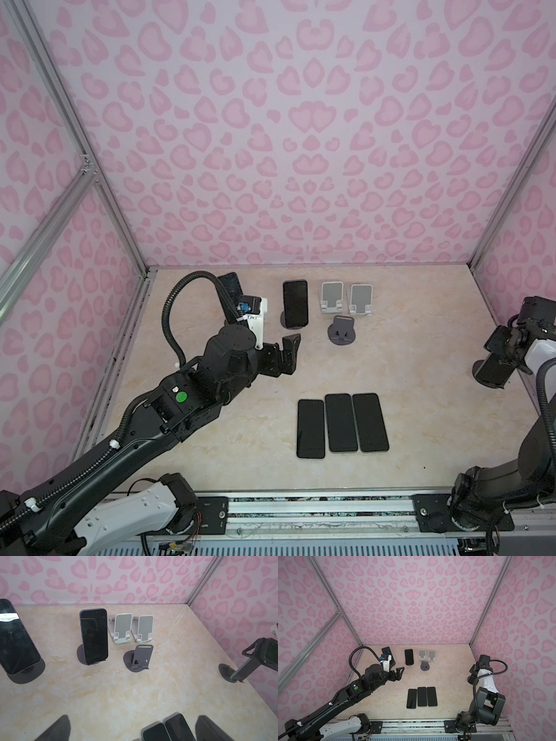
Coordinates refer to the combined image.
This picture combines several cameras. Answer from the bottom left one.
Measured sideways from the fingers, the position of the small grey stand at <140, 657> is 1 inch right.
